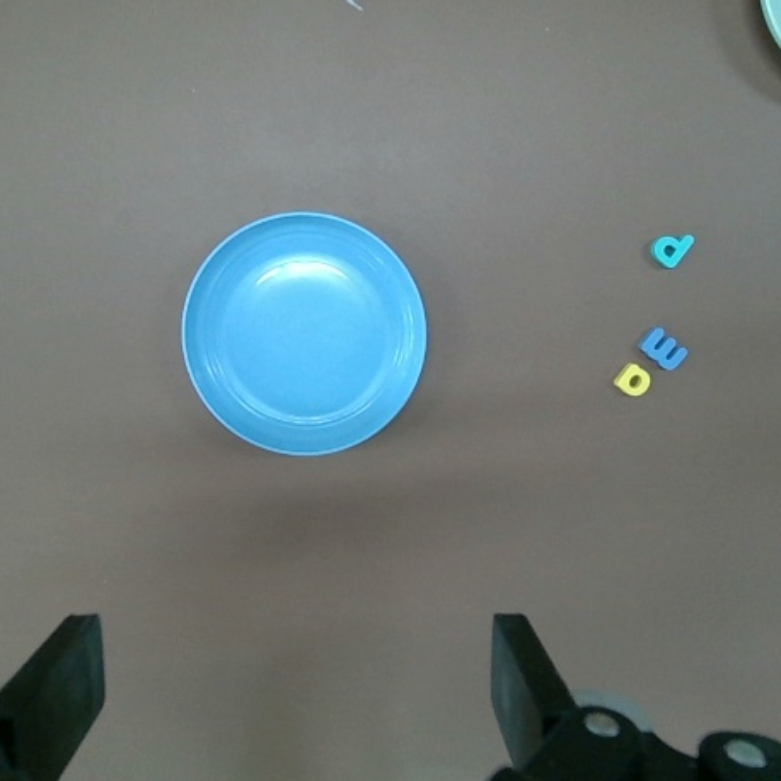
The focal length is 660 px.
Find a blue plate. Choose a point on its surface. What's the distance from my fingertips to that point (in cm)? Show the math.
Where the fingertips would meet: at (299, 629), depth ≈ 16.4 cm
Blue plate: at (304, 324), depth ≈ 55.1 cm
Ahead = object depth − fingertip depth = 55.1 − 16.4 = 38.7 cm
Right of the fingertips ≈ -2.0 cm
Down from the fingertips ≈ -10.7 cm
Straight-line distance = √(ahead² + right² + down²) = √(38.7² + (-2.0)² + (-10.7)²) = 40.2 cm
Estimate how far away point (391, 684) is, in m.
0.613
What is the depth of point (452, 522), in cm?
58.8
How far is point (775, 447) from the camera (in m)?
0.580
